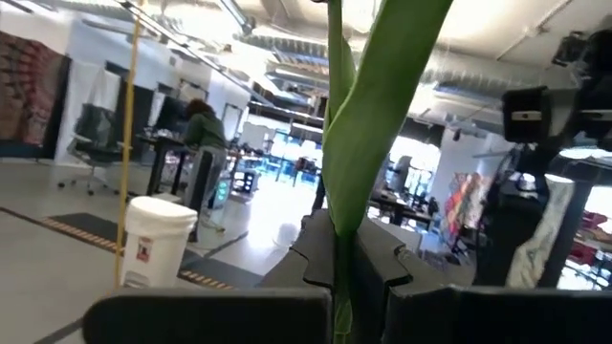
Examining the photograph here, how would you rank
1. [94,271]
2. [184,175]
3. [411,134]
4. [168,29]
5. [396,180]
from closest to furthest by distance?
1. [94,271]
2. [396,180]
3. [184,175]
4. [168,29]
5. [411,134]

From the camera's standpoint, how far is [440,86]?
13.985 feet

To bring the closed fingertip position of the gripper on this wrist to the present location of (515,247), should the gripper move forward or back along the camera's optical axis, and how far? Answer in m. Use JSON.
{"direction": "forward", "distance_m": 0.406}

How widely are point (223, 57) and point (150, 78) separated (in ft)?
4.04

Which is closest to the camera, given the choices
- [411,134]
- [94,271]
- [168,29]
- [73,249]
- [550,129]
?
[550,129]

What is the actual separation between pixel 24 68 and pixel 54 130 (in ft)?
2.91

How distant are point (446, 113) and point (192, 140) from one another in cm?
410.6

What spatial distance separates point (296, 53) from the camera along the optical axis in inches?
178.37

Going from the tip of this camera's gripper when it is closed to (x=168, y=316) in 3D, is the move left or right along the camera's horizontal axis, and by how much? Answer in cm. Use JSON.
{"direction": "left", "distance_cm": 2.6}

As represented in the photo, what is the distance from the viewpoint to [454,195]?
18.681 ft

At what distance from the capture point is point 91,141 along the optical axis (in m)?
3.96

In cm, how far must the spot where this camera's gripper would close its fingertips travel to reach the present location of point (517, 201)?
51.9

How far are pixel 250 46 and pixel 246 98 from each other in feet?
3.61

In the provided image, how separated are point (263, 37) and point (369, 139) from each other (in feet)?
16.25

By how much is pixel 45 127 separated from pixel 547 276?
6.76 meters

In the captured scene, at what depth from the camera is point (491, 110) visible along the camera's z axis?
4.93m

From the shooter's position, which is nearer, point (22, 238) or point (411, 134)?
point (22, 238)

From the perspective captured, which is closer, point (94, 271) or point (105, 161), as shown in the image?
point (94, 271)

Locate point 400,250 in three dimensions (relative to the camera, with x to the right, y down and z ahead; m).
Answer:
(0.022, 0.018, 0.073)

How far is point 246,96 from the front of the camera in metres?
5.55

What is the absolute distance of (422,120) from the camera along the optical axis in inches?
213.38

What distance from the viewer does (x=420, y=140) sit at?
537.5 centimetres

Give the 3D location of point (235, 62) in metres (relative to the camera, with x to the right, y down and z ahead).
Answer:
(-1.270, -1.966, 5.390)

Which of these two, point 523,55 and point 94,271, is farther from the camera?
point 523,55

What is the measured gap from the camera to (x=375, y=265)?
6.8 centimetres

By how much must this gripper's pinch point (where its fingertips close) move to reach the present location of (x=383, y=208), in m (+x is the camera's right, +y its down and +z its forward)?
(0.858, 0.368, 3.463)

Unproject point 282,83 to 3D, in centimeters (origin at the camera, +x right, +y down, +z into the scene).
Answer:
(-47.3, -166.9, 564.5)
